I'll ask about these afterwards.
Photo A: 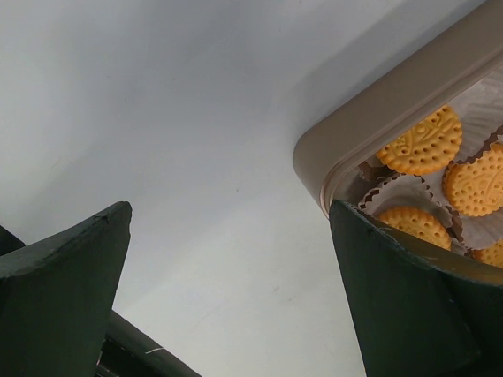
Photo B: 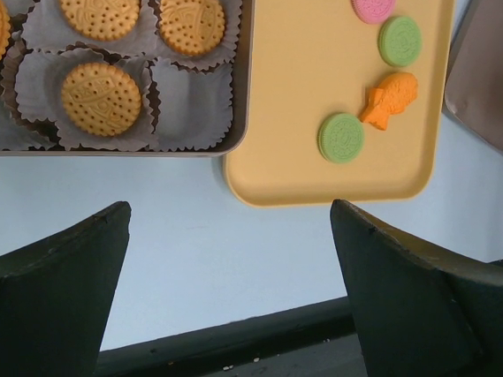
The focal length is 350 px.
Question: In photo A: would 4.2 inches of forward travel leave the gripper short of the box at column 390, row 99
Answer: No

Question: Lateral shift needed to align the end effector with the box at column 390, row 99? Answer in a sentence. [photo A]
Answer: The lateral shift required before the jaws line up with the box at column 390, row 99 is 3.2 inches right.

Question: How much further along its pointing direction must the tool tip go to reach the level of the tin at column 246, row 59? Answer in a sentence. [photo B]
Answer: Moving straight along its axis, the tool tip reaches the level of the tin at column 246, row 59 after 4.2 inches.

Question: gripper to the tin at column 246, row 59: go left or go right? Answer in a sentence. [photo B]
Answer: To reach the tin at column 246, row 59, the hand has to go right.

